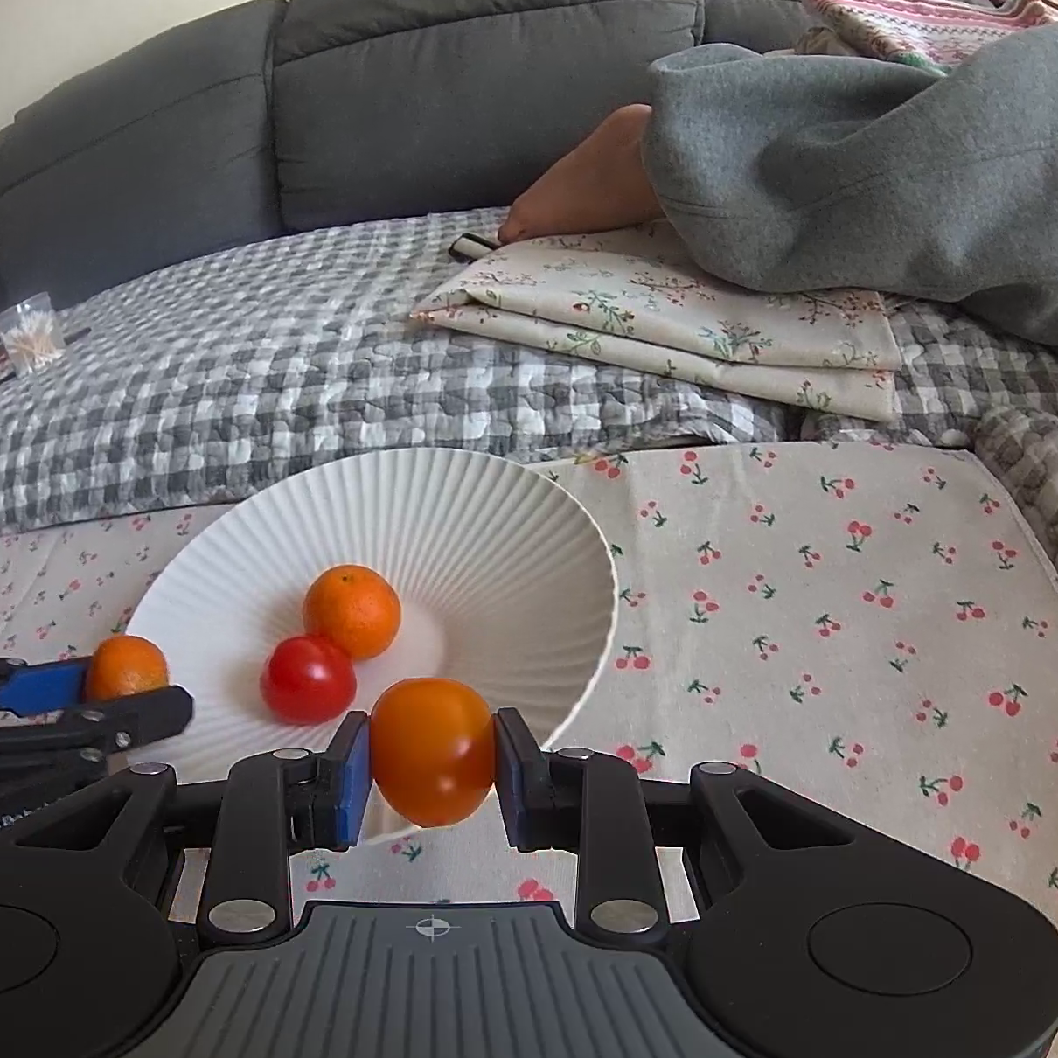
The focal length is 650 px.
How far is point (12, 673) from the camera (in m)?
0.20
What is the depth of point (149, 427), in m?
0.42
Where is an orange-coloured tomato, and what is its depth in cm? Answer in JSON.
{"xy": [434, 750], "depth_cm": 12.5}
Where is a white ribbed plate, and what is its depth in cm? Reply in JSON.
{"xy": [434, 506], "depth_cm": 31.5}
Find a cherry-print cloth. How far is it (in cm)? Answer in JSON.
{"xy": [827, 593], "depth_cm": 24.8}
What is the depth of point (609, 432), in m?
0.34
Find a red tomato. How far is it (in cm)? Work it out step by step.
Pixel: (308, 677)
Edges: (260, 681), (357, 681)
Span in the image = 357 - 260 = 97 px
Actual span ~ 3.9 cm
Depth = focal length * actual span / span in the image = 650 * 3.9 / 97 = 26.1 cm
